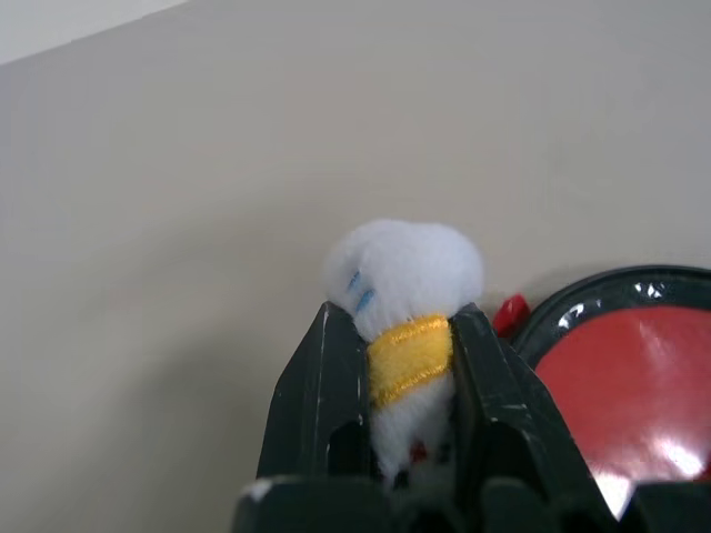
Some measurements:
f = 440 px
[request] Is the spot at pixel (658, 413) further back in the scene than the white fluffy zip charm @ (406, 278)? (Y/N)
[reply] Y
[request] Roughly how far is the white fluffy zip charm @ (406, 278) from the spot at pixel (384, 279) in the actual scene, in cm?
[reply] around 0.4 centimeters
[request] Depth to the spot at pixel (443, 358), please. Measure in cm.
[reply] around 7.0 centimeters
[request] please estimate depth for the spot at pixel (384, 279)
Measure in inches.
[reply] around 3.0 inches
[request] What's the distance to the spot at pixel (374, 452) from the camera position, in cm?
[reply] around 6.8 centimeters
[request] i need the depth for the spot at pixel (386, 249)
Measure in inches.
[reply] around 3.2 inches
